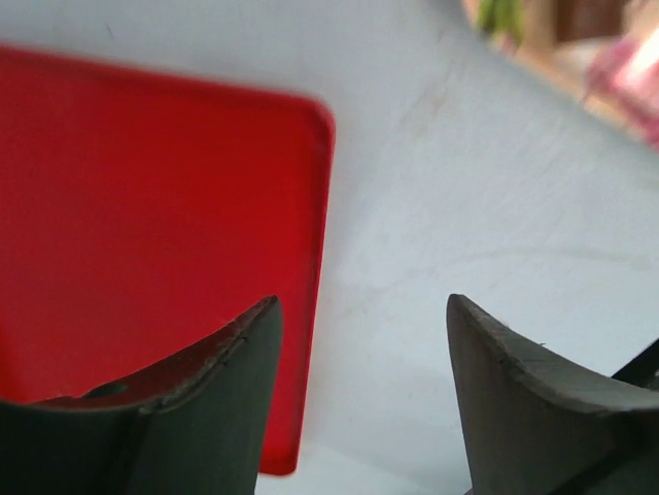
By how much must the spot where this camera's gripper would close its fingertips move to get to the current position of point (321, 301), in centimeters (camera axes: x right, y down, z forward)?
(-1.5, 1.0, 8.5)

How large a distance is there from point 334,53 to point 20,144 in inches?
5.95

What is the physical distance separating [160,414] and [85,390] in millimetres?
280

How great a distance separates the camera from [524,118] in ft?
0.564

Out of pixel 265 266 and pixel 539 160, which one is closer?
pixel 539 160

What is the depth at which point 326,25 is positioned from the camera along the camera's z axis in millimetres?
167

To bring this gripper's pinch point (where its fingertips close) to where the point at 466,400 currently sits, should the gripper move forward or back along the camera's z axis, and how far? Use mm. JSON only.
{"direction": "back", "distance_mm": 37}

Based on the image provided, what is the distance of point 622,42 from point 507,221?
0.081 m

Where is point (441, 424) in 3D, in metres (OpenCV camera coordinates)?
(0.070, 0.110, 0.270)

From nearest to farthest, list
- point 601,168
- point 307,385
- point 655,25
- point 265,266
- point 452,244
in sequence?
point 655,25, point 601,168, point 452,244, point 265,266, point 307,385

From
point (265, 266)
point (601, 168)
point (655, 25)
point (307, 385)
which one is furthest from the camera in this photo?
point (307, 385)

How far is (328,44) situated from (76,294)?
194 mm

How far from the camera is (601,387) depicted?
0.220ft

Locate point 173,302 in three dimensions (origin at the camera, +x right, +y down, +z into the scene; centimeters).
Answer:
(-8.4, 3.0, 24.9)

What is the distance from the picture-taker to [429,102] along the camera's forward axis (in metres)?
0.175

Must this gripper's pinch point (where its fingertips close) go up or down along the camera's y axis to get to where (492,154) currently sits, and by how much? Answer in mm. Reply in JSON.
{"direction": "up", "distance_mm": 57}

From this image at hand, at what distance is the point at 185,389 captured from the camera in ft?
0.247

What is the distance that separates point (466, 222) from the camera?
19.8cm

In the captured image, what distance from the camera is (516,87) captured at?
16.7cm

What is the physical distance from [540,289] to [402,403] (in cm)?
11.0

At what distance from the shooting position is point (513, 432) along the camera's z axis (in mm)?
77

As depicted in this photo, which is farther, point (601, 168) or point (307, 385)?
point (307, 385)

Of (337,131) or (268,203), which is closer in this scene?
(337,131)

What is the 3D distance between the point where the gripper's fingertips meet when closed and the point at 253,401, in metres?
0.052

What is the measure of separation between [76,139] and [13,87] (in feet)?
0.099

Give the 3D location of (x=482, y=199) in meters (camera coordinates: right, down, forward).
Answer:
(0.068, -0.021, 0.192)

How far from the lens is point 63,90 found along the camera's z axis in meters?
0.197
